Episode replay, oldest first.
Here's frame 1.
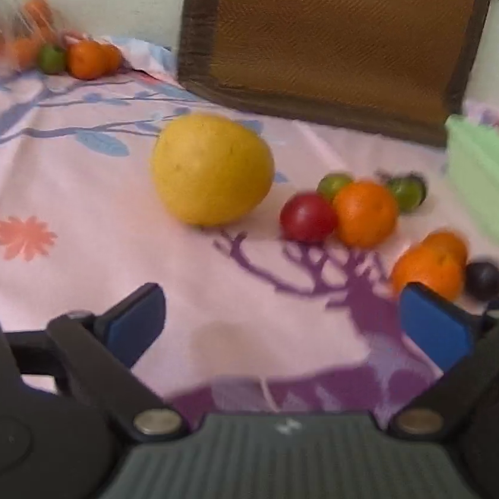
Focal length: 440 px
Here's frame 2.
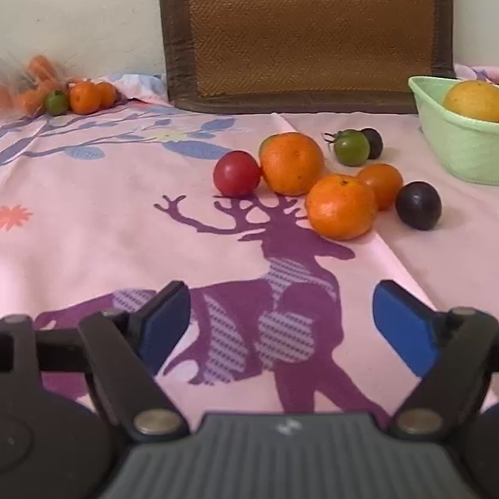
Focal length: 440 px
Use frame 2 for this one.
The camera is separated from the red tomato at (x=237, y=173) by 28 cm.
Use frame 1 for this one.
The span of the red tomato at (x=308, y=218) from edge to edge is 3 cm.
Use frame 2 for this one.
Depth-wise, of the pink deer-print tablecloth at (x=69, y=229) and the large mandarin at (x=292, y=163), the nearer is the pink deer-print tablecloth.
